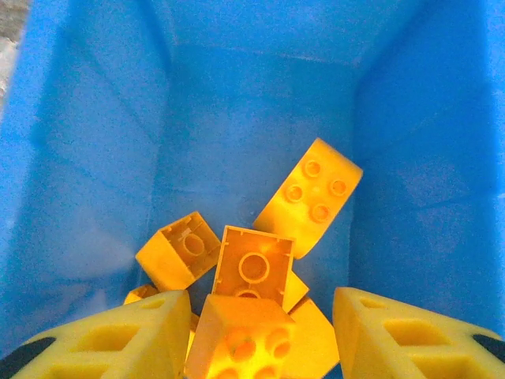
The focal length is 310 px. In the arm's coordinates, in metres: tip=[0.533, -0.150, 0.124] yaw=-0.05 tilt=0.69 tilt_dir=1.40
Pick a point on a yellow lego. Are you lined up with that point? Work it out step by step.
Yellow lego: at (241, 335)
Where the gripper would land if lowered vertically: (253, 297)
Offset right in the image ~ -0.005 m
Offset up in the image ~ -0.010 m
Image right, in the arm's axes = (cos(yaw), sin(yaw)) = (cos(-0.05), sin(-0.05)) = (0.999, -0.050)
Image up, in the arm's axes = (-sin(yaw), cos(yaw)) = (0.050, 0.999)
Move = offset right * image right + offset up * image up = -0.005 * (0.999, -0.050) + (-0.010) * (0.050, 0.999) = (-0.005, -0.010) m
Target = tip + move = (0.533, -0.150) + (-0.005, -0.010) = (0.528, -0.160) m
Length of the move = sqrt((-0.005)**2 + (-0.010)**2) = 0.011 m
Lined up (within 0.02 m)? 0.011 < 0.02, so yes
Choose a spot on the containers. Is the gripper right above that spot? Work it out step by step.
Containers: at (95, 158)
Where the gripper would land if lowered vertically: (253, 297)
Offset right in the image ~ -0.061 m
Offset up in the image ~ 0.051 m
Image right, in the arm's axes = (cos(yaw), sin(yaw)) = (cos(-0.05), sin(-0.05)) = (0.999, -0.050)
Image up, in the arm's axes = (-sin(yaw), cos(yaw)) = (0.050, 0.999)
Move = offset right * image right + offset up * image up = -0.061 * (0.999, -0.050) + 0.051 * (0.050, 0.999) = (-0.058, 0.054) m
Target = tip + move = (0.533, -0.150) + (-0.058, 0.054) = (0.475, -0.096) m
Length of the move = sqrt((-0.058)**2 + 0.054**2) = 0.079 m
Lined up (within 0.02 m)? 0.079 >= 0.02, so no
